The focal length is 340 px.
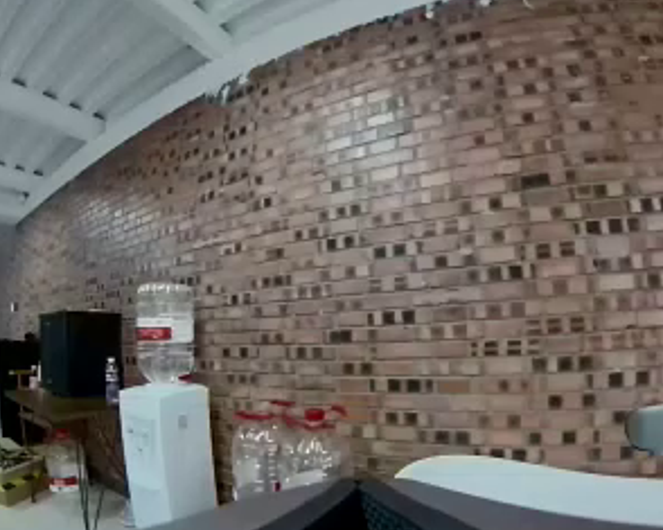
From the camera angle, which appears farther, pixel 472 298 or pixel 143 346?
pixel 143 346

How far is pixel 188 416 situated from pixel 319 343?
65.9 cm

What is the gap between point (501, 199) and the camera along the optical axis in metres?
1.086

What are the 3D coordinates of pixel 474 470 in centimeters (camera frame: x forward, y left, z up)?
(89.3, -44.7, -63.3)

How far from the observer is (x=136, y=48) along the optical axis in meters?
1.952

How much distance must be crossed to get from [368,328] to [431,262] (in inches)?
13.05

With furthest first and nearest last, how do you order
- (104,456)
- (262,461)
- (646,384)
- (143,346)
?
1. (104,456)
2. (143,346)
3. (262,461)
4. (646,384)

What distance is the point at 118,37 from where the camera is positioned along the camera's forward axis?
71.99 inches

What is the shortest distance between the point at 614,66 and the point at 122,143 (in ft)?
9.402

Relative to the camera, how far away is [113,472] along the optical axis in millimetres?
1862

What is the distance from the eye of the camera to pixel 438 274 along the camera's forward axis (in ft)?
3.774

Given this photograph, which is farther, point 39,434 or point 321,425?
point 39,434

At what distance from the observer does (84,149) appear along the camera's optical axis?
102.96 inches

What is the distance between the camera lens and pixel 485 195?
1113 mm

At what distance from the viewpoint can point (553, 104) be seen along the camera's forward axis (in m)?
1.038

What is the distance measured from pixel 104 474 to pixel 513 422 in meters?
2.599

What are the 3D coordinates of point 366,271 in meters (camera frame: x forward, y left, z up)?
(1.273, -0.131, -0.024)

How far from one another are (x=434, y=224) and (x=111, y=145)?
249.4cm

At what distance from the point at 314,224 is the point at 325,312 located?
0.365 m

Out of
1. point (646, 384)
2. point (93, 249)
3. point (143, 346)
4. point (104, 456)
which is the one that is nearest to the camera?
point (646, 384)

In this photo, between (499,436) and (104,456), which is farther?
(104,456)

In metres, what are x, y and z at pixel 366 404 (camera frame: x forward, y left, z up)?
(1.193, -0.129, -0.519)

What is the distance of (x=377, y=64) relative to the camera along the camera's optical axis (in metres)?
1.381
